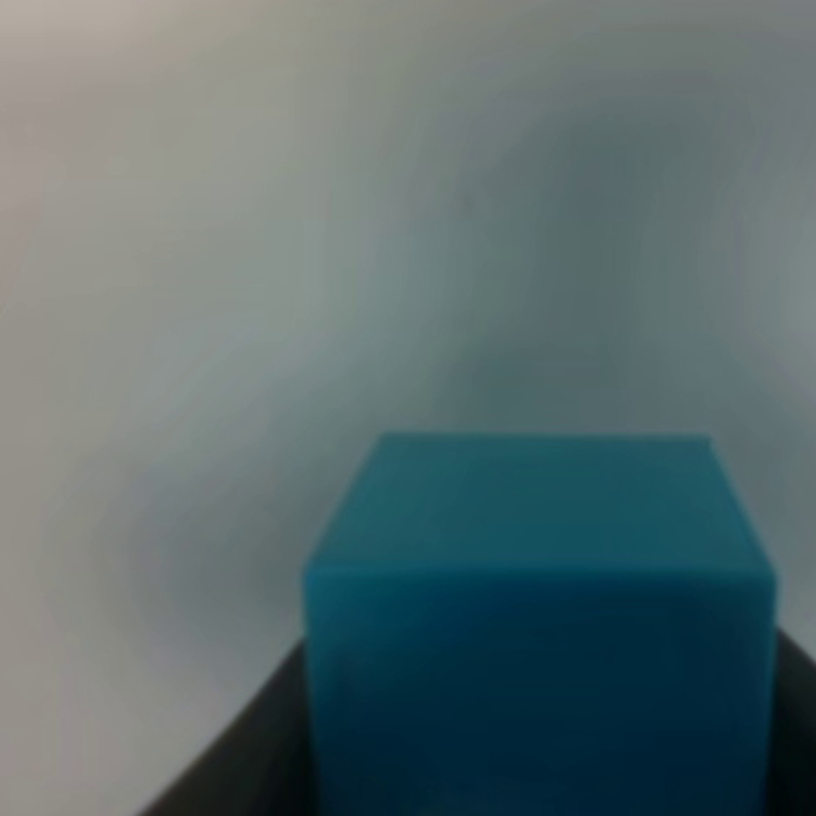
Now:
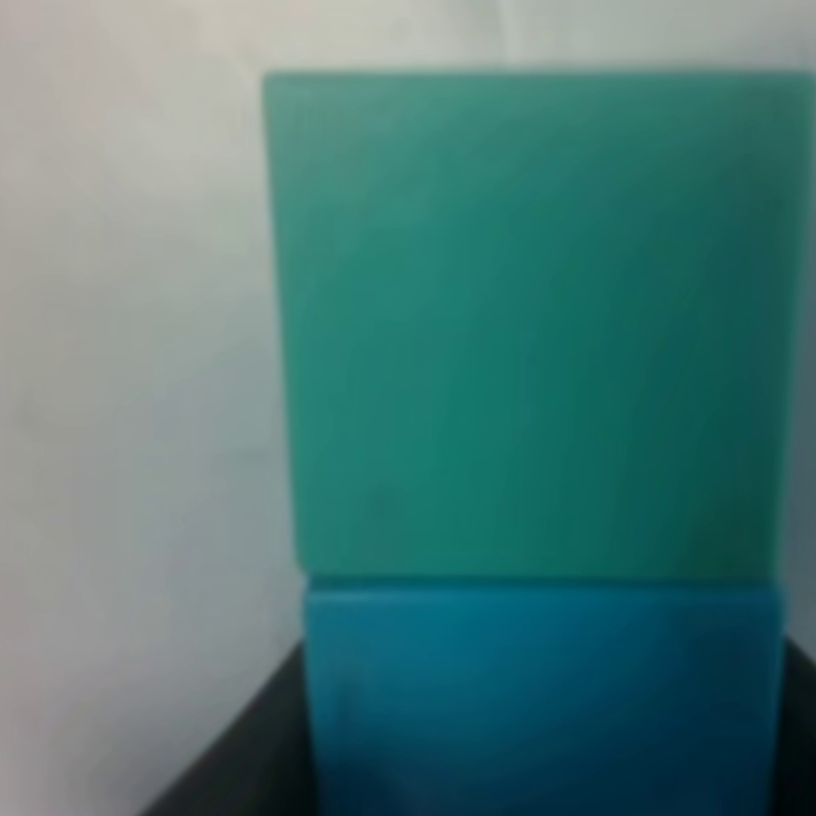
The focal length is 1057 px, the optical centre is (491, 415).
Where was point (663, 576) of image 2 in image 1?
out of view
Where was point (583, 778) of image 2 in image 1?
out of view
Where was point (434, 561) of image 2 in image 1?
out of view
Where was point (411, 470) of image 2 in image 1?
out of view
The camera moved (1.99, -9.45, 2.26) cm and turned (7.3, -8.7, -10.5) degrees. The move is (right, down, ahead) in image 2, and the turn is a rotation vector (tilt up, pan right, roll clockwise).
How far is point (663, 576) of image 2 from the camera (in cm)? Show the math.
Match in image 1: out of view, so can't triangulate
Estimated depth ≈ 9.9 cm
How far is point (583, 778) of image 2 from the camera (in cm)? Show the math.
Match in image 1: out of view, so can't triangulate
Estimated depth ≈ 10.4 cm
